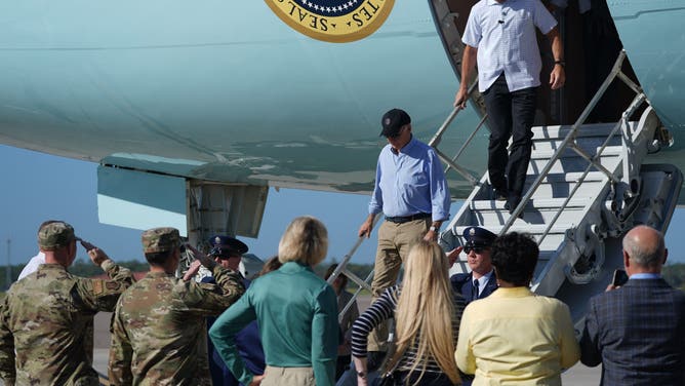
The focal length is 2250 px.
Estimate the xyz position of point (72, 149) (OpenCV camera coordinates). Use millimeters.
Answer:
(-2476, -399, 20578)

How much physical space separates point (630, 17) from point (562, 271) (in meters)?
2.69

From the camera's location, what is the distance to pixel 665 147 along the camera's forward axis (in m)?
16.5

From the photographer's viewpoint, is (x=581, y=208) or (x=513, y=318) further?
(x=581, y=208)

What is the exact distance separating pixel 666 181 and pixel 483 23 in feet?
5.43

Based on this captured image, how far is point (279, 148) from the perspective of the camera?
1933cm

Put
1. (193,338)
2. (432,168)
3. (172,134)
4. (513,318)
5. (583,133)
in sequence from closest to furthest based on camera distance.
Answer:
(513,318) < (193,338) < (432,168) < (583,133) < (172,134)

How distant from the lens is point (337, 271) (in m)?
14.5

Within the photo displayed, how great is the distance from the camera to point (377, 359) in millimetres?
14219

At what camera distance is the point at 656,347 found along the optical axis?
27.6ft

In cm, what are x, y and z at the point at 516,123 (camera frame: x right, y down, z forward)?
(110, -44, 1416)

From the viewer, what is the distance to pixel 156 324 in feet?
33.2

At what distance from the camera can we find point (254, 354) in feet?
43.5

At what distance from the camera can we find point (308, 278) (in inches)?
364

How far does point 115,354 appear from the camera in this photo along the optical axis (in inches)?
424

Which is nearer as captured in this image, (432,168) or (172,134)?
(432,168)

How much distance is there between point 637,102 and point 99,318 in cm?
4057

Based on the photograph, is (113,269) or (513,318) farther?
(113,269)

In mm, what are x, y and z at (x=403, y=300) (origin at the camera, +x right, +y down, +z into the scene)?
(249, 437, 9156)

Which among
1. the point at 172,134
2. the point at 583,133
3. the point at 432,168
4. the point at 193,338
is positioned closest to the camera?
the point at 193,338

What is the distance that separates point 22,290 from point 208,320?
344 centimetres

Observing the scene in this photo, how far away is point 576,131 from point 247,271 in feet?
18.7

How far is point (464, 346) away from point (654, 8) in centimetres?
733
